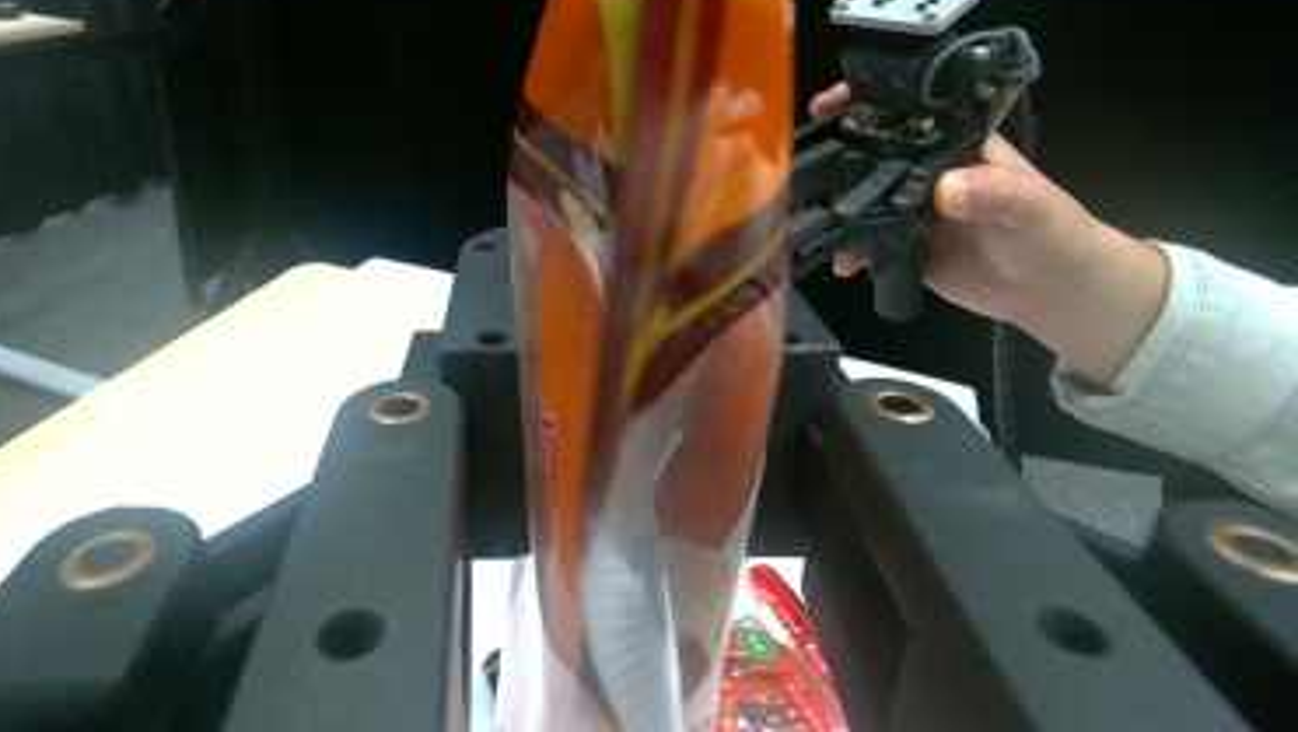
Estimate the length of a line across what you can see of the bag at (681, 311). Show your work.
Real size ≈ 2.4 cm
Endpoints: (515, 310), (784, 312)
Size in pixels = √((784 − 515)² + (312 − 310)²) = 269 px
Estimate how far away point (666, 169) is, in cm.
5.8
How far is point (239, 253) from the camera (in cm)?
154.7
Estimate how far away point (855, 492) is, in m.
0.07
